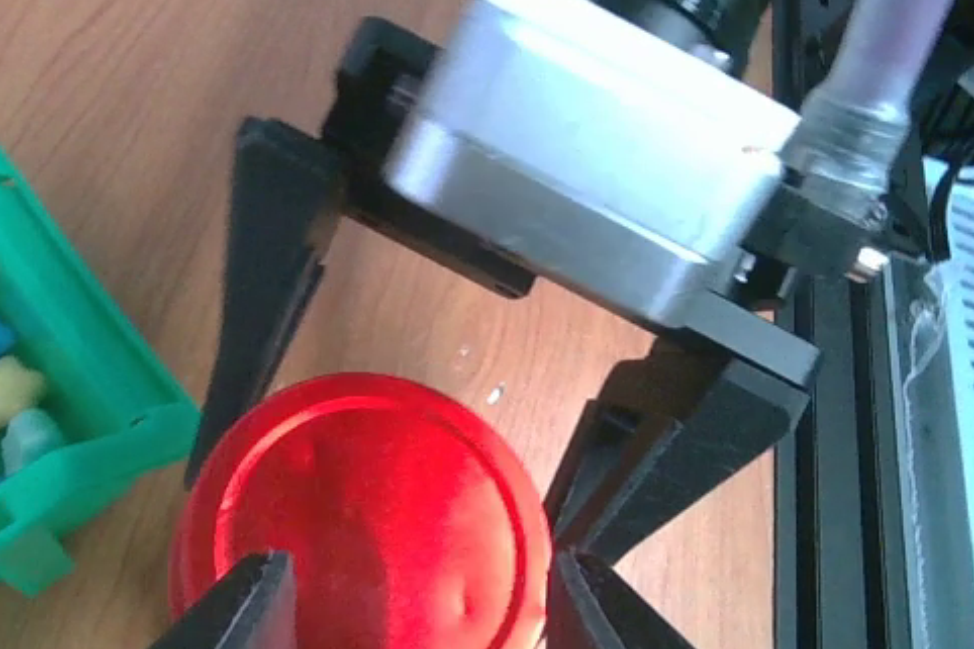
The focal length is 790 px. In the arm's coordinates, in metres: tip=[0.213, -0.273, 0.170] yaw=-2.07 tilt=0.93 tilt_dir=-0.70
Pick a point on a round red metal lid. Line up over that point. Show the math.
Round red metal lid: pixel (407, 512)
Spot straight below the gripper: (365, 632)
Offset right in the image ≈ 0.007 m
Offset up in the image ≈ 0.020 m
Image right, in the arm's axes = (cos(yaw), sin(yaw)) = (cos(-2.07), sin(-2.07)) = (-0.479, -0.878)
Image up, in the arm's axes = (-sin(yaw), cos(yaw)) = (0.878, -0.479)
Move = offset right × image right + offset up × image up = 0.007 × (-0.479, -0.878) + 0.020 × (0.878, -0.479) = (0.014, -0.016) m
New position = tip + move = (0.213, -0.273) + (0.014, -0.016) = (0.227, -0.289) m
Length of the move = √(0.014² + (-0.016)²) = 0.021 m
Lined up before moving (within 0.02 m)? 0.021 ≥ 0.02, so no
